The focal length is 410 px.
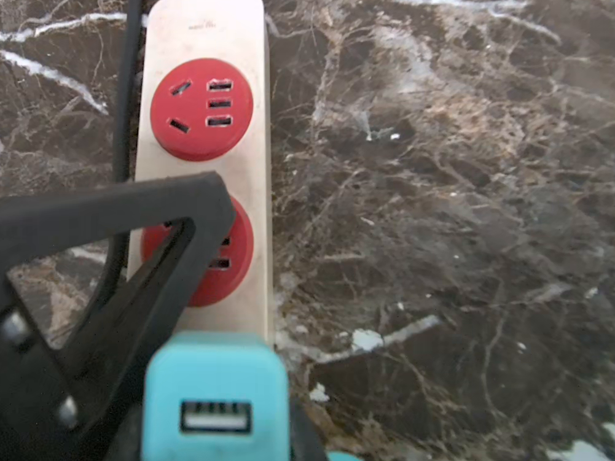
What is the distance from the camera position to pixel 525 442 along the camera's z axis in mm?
145

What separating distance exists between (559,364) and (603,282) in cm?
2.8

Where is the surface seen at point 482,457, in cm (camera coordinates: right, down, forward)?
(4.9, 6.2, 14.5)

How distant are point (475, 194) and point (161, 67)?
120mm

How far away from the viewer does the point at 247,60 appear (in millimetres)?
142

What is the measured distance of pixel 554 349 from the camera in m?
0.150

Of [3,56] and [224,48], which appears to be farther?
[3,56]

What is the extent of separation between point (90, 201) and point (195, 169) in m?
0.054

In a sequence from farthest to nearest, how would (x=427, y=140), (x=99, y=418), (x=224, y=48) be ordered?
(x=427, y=140) > (x=224, y=48) > (x=99, y=418)

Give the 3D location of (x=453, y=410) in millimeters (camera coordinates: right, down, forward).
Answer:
(42, 51, 147)

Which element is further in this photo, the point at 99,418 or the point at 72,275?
the point at 72,275

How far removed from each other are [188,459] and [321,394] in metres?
0.083

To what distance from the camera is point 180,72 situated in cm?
13.8

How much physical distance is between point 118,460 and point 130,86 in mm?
148

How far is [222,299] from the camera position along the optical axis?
127 millimetres

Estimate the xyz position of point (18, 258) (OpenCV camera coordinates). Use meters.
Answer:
(-0.056, 0.005, 0.070)

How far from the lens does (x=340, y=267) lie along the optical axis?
156 millimetres

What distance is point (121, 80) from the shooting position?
0.173m

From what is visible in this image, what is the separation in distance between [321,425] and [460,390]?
0.045 meters

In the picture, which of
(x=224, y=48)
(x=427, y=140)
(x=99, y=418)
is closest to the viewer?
(x=99, y=418)

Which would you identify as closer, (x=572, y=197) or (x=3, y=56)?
(x=572, y=197)

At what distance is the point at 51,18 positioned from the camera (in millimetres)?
185

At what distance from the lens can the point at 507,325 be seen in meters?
0.152
